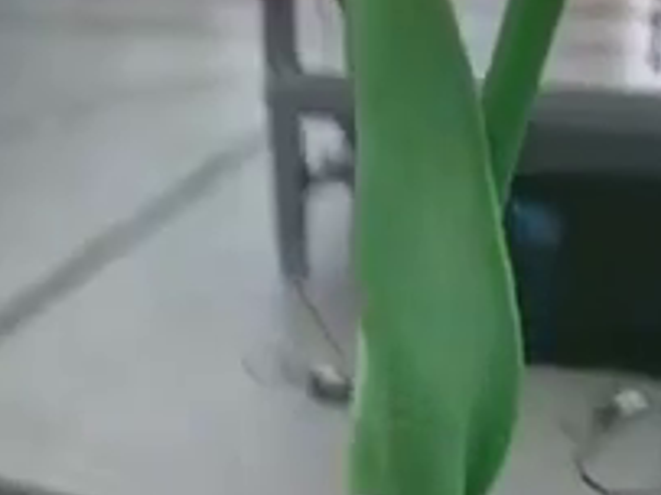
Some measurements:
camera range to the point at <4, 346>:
2561 mm
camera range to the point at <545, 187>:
2279 mm
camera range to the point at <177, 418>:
2253 mm
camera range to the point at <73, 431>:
2225 mm
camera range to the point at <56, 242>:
3113 mm
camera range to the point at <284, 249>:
2865 mm
